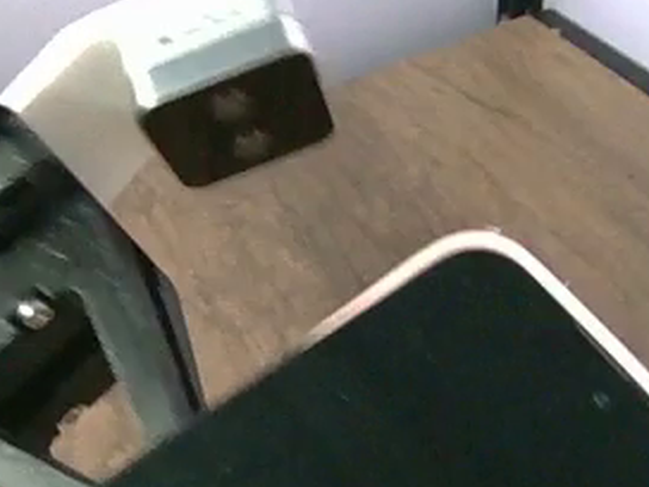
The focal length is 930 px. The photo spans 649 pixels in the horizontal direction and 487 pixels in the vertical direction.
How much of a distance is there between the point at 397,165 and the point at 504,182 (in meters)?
0.074

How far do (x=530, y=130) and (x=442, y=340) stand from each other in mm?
501

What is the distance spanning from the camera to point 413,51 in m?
0.832

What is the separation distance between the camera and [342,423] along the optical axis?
0.577ft

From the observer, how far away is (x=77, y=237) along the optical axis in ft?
0.634

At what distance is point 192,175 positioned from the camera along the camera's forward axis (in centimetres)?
22.7

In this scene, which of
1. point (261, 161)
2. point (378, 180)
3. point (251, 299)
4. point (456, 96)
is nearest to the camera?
point (261, 161)

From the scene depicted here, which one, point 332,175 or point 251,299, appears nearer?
point 251,299

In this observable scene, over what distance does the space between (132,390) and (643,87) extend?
0.603 m

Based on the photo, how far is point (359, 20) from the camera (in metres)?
0.790

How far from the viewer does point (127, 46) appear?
8.10 inches

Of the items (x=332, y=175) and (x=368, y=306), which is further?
(x=332, y=175)

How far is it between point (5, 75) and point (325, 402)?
0.581 m

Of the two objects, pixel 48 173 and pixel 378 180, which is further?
pixel 378 180

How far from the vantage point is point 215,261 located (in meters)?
0.591

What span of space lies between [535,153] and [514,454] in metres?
0.491

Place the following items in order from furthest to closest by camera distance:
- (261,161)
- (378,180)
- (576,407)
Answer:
(378,180)
(261,161)
(576,407)

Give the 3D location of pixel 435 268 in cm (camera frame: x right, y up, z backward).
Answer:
(2.2, -0.5, -18.9)

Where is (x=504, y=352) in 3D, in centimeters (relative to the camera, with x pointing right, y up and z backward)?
(3.4, -2.1, -17.9)

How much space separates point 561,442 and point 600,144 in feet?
1.637

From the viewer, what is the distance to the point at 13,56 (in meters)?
0.680

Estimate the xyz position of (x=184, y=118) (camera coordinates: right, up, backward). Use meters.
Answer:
(-0.031, 0.027, -0.207)

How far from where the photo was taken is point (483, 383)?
0.176 metres
